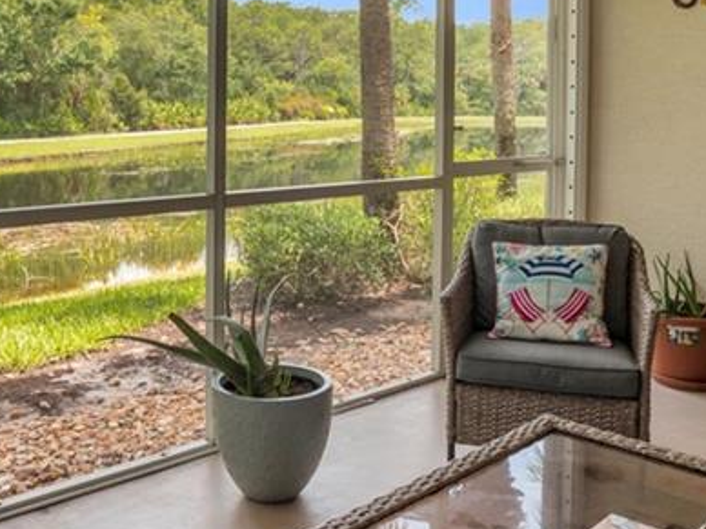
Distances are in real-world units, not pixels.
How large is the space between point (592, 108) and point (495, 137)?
2.19ft

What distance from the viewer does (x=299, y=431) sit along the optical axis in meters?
2.73

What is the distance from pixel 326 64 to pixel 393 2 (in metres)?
0.47

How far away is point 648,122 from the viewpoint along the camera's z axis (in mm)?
4328

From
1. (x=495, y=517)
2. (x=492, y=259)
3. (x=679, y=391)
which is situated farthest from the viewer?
(x=679, y=391)

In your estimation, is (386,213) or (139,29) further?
(386,213)

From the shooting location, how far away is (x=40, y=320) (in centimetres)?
275

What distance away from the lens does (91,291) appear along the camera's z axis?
2848 millimetres

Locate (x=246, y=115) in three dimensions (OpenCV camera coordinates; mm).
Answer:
(-396, -554, 3101)

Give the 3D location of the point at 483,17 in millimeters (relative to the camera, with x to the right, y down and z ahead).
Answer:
(613, -1178, 3984)

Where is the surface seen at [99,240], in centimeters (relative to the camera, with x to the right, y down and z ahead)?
(-84, -8, 281)

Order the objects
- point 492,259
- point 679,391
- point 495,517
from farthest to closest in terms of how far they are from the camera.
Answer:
point 679,391, point 492,259, point 495,517

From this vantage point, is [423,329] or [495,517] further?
[423,329]

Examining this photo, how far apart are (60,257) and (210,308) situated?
0.59 metres

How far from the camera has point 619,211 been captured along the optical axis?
177 inches

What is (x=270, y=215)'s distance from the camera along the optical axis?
10.9 feet

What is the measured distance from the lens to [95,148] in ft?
8.88

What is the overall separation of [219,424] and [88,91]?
3.70ft

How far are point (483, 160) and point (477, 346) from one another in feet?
4.33

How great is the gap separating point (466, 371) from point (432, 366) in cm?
114

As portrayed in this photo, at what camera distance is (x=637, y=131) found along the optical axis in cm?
437

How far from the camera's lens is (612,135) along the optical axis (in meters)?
4.46

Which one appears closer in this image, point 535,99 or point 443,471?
point 443,471
